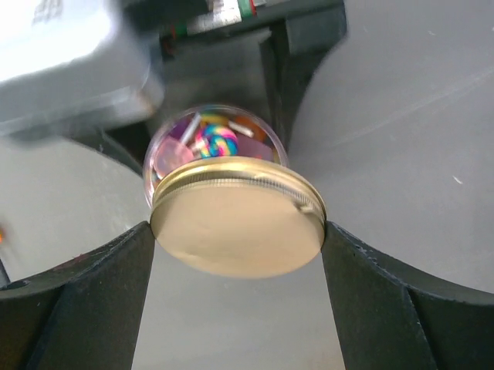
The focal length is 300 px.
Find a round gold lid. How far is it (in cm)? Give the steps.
Position in the image: (234, 216)
Edges: (152, 207), (323, 226)
Apparent size = √((323 - 152)² + (226 - 207)²) = 172 px
True size ≈ 7.5 cm
Depth = focal length · true size / apparent size = 300 · 7.5 / 172 = 13.1 cm
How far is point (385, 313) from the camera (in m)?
0.081
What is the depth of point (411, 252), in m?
0.265
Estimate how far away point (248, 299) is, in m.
0.265
